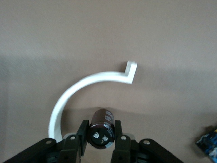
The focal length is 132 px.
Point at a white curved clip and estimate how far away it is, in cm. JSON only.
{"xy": [78, 86], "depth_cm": 16.0}
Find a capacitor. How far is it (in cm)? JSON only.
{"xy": [102, 127], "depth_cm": 14.3}
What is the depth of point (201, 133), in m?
0.200
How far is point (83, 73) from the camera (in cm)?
18.1
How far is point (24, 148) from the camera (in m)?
0.192
